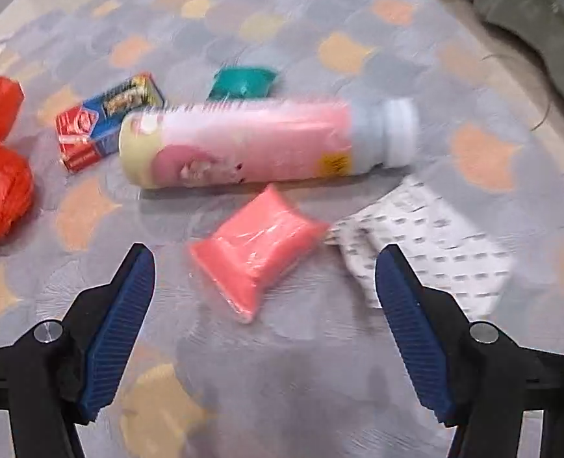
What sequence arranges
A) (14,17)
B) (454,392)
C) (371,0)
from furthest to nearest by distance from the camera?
(14,17), (371,0), (454,392)

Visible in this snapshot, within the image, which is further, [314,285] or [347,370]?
[314,285]

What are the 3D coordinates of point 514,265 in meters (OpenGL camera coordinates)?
(0.125, -0.025, -0.191)

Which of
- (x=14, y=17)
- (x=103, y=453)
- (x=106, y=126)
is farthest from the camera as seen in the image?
(x=14, y=17)

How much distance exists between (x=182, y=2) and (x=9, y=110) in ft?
0.810

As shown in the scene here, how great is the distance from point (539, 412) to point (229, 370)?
151 mm

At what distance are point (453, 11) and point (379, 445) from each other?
1250mm

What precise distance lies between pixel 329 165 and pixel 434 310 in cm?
13.8

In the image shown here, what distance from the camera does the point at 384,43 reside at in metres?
0.310

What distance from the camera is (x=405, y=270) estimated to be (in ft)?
0.335

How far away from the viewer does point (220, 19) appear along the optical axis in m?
0.364

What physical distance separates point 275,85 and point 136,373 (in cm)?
22.7

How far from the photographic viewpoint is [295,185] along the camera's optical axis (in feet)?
0.788

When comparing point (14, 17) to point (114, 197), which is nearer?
point (114, 197)

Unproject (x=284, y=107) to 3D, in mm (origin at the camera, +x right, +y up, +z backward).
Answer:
(2, 66, -211)

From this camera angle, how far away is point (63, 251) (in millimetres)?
233

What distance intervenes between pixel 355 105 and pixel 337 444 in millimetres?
172

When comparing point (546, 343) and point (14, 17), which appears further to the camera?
point (14, 17)

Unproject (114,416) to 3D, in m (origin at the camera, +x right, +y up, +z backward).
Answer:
(-0.081, -0.098, -0.173)

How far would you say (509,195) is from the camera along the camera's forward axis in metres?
0.215

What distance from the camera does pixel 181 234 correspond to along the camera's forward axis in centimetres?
23.1

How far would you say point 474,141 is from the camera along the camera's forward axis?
0.789 ft

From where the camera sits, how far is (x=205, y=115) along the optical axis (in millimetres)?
212
